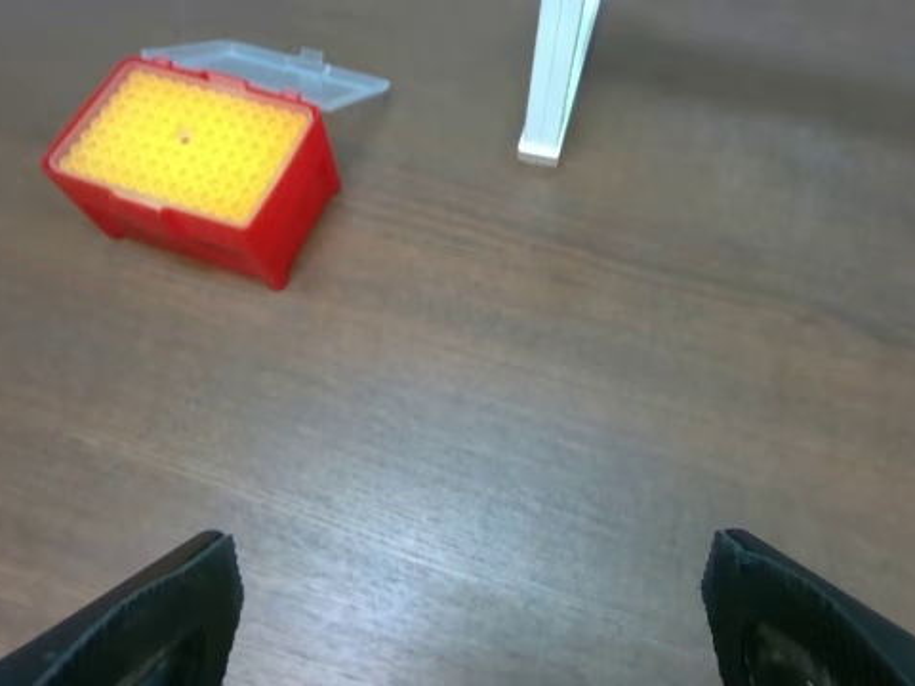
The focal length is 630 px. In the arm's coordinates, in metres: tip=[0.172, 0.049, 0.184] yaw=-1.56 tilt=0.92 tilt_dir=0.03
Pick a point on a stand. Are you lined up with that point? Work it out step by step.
Stand: at (561, 86)
Going straight down, the gripper lands at: (481, 607)
Error right in the image ≈ 0.039 m
Error up in the image ≈ 0.262 m
Image right, in the arm's axes = (cos(yaw), sin(yaw)) = (cos(-1.56), sin(-1.56)) = (0.011, -1.000)
Image up, in the arm's axes = (-sin(yaw), cos(yaw)) = (1.000, 0.011)
Move = error right × image right + error up × image up = 0.039 × (0.011, -1.000) + 0.262 × (1.000, 0.011) = (0.262, -0.036) m
New position = tip + move = (0.172, 0.049) + (0.262, -0.036) = (0.434, 0.013) m
Distance to move = √(0.262² + (-0.036)²) = 0.264 m
Lined up (within 0.02 m)? 0.264 ≥ 0.02, so no
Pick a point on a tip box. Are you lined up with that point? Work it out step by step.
Tip box: at (201, 170)
Going straight down, the gripper lands at: (481, 607)
Error right in the image ≈ -0.144 m
Error up in the image ≈ 0.197 m
Image right, in the arm's axes = (cos(yaw), sin(yaw)) = (cos(-1.56), sin(-1.56)) = (0.011, -1.000)
Image up, in the arm's axes = (-sin(yaw), cos(yaw)) = (1.000, 0.011)
Move = error right × image right + error up × image up = -0.144 × (0.011, -1.000) + 0.197 × (1.000, 0.011) = (0.195, 0.146) m
New position = tip + move = (0.172, 0.049) + (0.195, 0.146) = (0.367, 0.195) m
Distance to move = √(0.195² + 0.146²) = 0.244 m
Lined up (within 0.02 m)? 0.244 ≥ 0.02, so no
